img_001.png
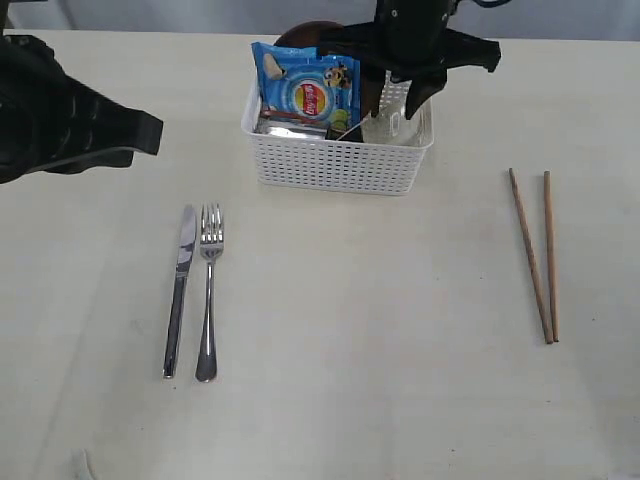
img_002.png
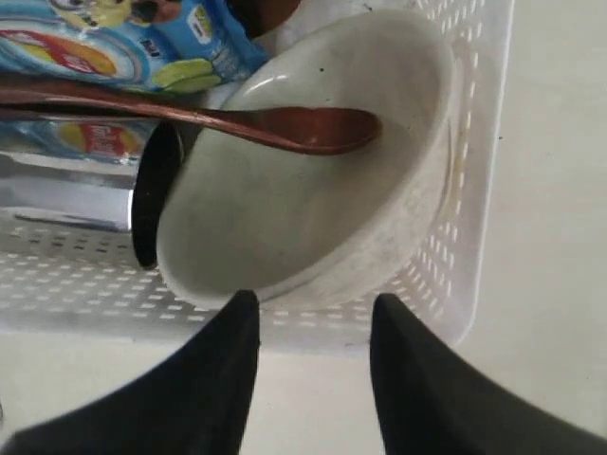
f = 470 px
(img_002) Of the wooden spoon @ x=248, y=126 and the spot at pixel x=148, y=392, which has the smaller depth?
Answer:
spot at pixel x=148, y=392
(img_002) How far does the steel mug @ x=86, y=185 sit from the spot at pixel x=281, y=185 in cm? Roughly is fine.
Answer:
7
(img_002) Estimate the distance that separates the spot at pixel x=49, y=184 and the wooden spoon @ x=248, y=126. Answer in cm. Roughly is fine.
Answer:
8
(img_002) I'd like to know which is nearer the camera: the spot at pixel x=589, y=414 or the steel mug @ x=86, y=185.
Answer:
steel mug @ x=86, y=185
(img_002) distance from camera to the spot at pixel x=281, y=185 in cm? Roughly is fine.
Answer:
19
